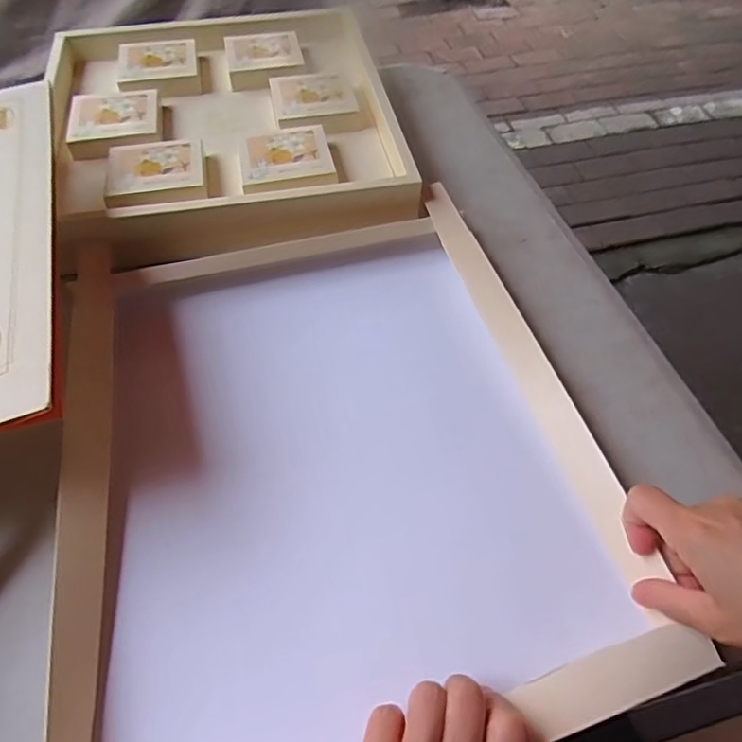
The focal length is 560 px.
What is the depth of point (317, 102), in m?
0.576
